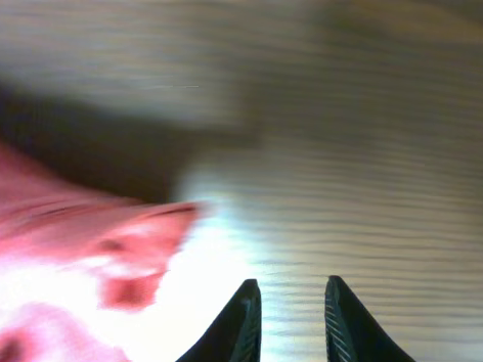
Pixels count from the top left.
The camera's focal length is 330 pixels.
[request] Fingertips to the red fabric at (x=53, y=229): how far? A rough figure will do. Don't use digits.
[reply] four inches
